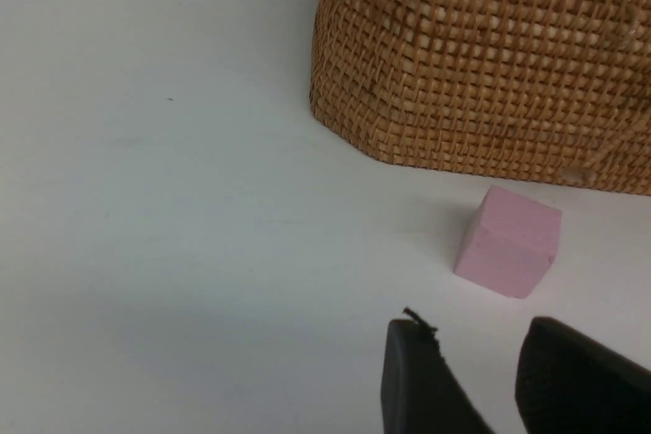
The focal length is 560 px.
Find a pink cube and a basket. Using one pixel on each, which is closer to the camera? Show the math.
Pink cube: at (511, 240), depth: about 24.8 cm
Basket: at (481, 81), depth: about 28.5 cm
Comparison: 24.8 < 28.5
Closer to the camera: pink cube
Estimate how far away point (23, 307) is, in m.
0.227
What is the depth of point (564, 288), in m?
0.277
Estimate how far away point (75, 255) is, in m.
0.249
